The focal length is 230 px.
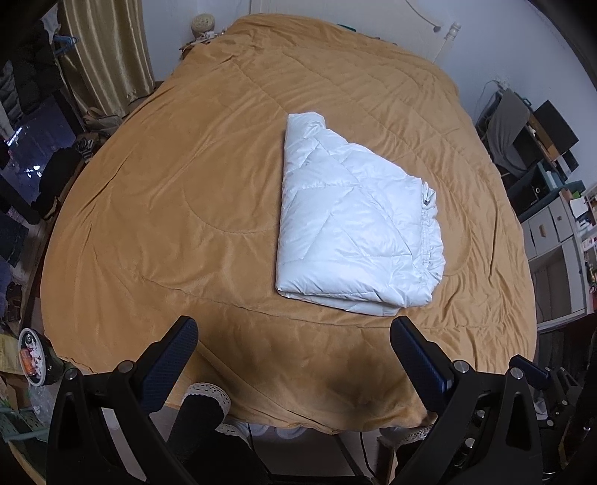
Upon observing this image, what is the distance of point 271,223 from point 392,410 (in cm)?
43.0

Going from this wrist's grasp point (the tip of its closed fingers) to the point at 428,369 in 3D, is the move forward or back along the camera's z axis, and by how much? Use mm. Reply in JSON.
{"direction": "back", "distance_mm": 60}

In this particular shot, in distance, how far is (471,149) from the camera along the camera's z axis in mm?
743

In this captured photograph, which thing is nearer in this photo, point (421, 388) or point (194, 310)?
point (421, 388)

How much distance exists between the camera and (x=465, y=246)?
1.650ft

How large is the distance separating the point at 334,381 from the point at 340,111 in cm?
75.2

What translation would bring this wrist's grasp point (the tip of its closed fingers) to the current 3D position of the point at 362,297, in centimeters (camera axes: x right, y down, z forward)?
(10.5, 3.7, 20.4)

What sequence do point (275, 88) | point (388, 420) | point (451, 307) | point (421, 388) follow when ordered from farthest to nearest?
point (275, 88) → point (451, 307) → point (388, 420) → point (421, 388)

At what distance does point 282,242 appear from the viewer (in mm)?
368

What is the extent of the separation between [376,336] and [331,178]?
0.295m

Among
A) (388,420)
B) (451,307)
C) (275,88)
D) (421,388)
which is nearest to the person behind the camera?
(421,388)

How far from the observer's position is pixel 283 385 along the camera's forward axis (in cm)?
32.0

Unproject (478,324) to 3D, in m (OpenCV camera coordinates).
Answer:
(0.472, 0.188, 0.422)

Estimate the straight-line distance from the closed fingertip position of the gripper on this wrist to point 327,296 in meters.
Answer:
0.220

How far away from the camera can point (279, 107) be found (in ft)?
1.991

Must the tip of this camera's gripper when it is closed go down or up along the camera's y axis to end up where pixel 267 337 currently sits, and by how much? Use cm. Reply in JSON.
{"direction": "down", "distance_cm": 10.4}

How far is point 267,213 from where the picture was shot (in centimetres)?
44.9

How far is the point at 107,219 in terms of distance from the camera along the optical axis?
0.382 meters

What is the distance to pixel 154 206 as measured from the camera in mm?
418

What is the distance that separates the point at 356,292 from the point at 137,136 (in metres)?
0.671

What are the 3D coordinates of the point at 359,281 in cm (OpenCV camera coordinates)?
(9.7, 4.5, 32.5)

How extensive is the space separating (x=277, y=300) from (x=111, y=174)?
0.511 m

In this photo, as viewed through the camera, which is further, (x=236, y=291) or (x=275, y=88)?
(x=275, y=88)

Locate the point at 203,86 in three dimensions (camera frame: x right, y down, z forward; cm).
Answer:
(-30.8, -56.6, 60.1)

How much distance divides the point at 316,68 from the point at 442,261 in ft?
3.071

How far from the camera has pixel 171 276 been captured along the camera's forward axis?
0.368 metres

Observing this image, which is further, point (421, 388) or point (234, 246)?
point (234, 246)
